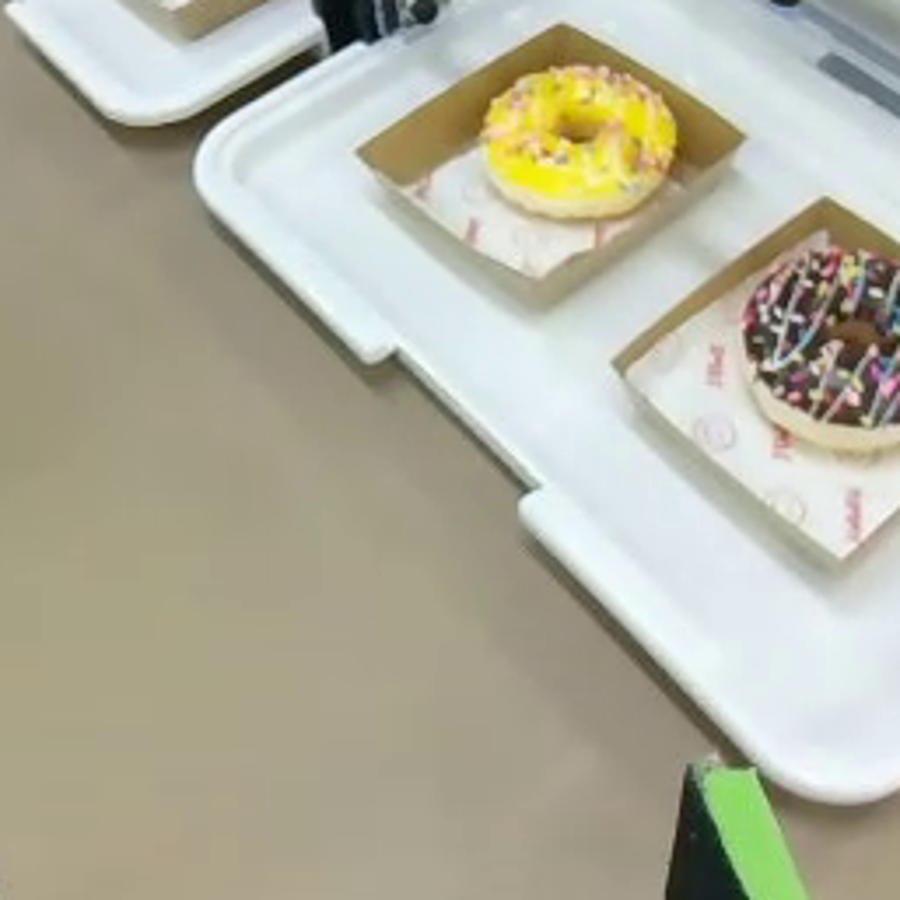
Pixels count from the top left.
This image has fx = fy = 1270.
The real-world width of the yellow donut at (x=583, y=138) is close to nine centimetres.
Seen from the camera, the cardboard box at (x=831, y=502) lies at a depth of forty-eight centimetres.
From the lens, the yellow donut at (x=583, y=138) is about sixty centimetres away.
